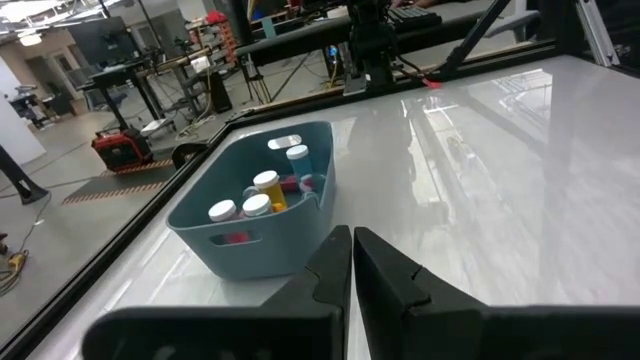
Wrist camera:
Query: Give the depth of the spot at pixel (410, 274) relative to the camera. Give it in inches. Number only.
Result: 2.8
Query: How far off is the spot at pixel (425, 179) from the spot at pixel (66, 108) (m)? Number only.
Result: 5.243
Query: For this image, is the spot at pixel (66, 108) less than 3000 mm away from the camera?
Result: nope
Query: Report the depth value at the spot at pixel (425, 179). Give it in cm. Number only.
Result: 38.2
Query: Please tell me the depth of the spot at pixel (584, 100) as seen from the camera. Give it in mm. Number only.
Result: 423
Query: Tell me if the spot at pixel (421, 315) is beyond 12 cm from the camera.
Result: nope
